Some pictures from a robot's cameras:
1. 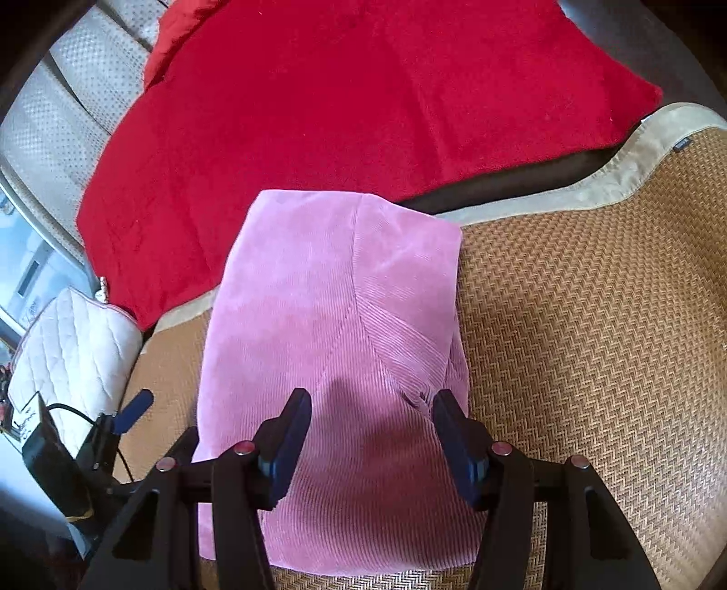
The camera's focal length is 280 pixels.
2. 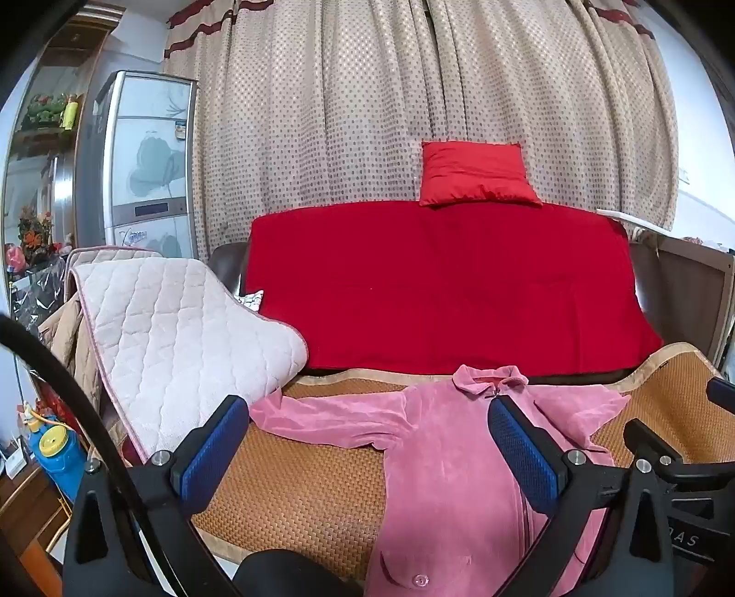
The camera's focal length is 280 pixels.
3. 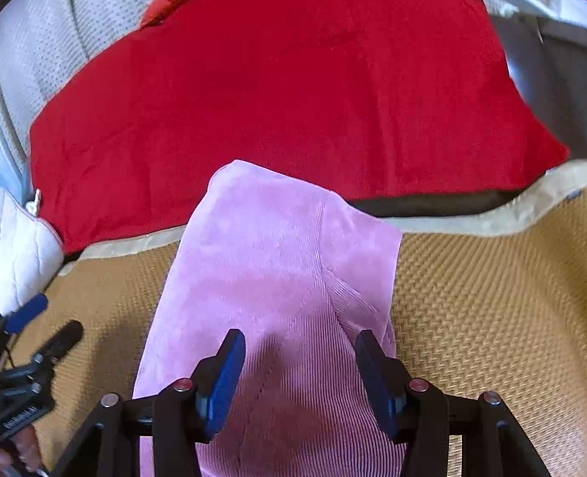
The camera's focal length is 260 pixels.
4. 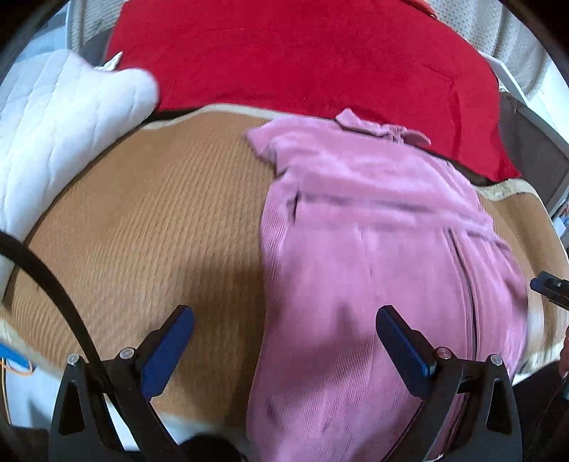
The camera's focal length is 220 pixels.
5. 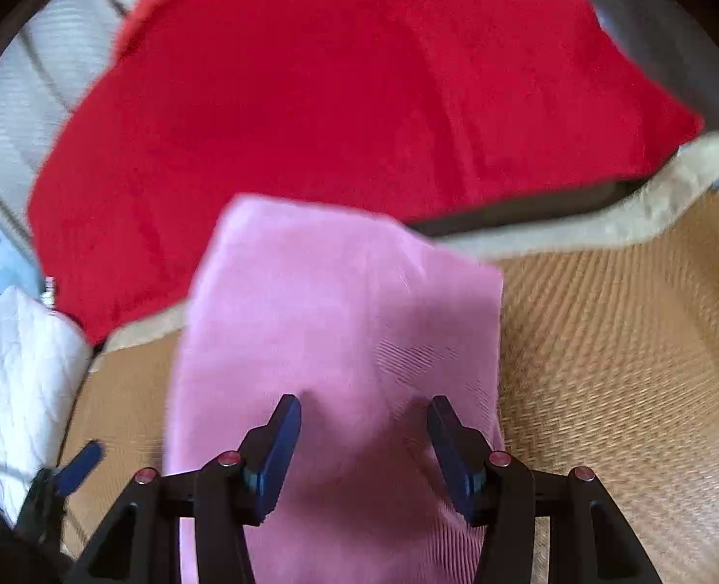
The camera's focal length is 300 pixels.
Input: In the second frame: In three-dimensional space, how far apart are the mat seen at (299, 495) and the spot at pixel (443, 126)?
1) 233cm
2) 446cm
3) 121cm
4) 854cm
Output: 3)
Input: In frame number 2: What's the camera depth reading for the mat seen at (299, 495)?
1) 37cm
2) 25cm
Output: 1)
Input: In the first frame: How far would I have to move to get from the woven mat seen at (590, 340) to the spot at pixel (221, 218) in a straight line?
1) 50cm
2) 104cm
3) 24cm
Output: 1)
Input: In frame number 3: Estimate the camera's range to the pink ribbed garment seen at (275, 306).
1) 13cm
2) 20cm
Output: 1)
